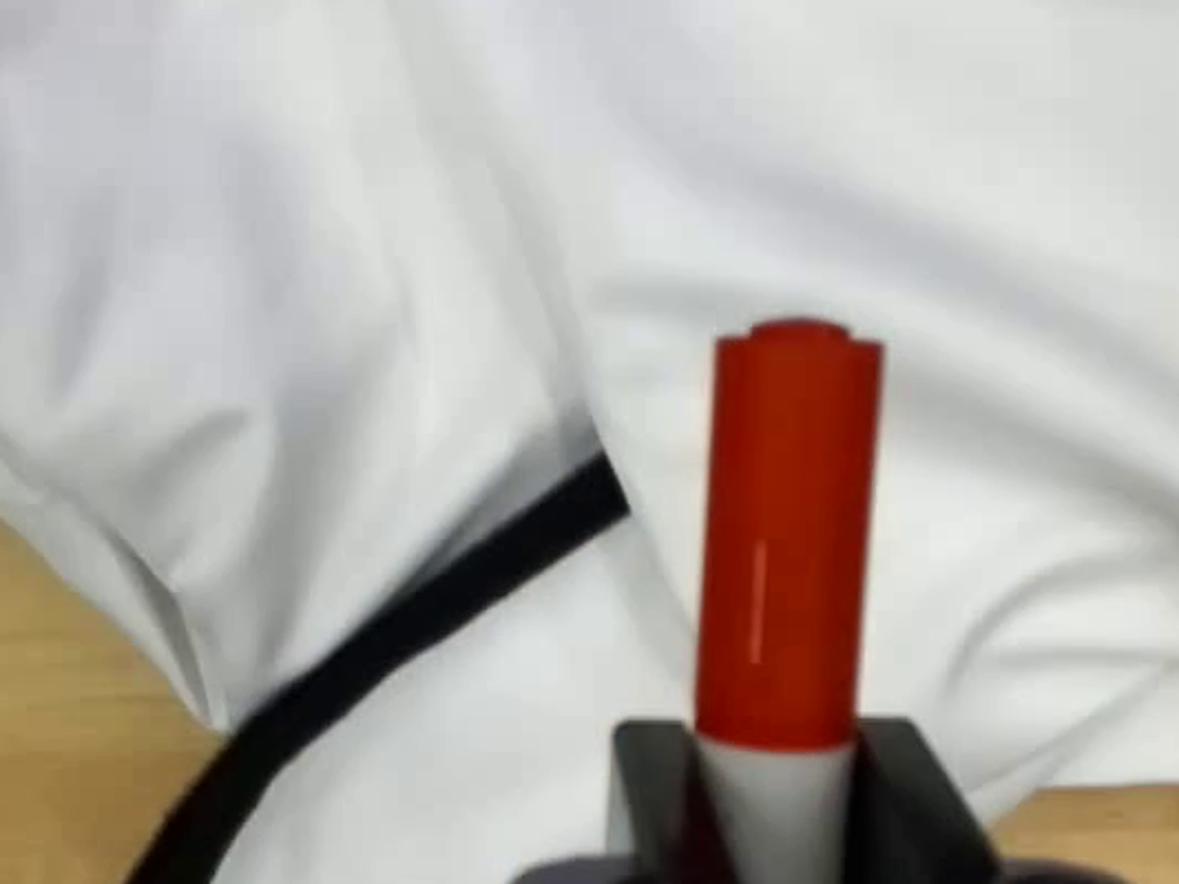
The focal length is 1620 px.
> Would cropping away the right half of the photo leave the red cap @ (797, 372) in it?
no
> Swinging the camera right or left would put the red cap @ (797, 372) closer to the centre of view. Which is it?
right
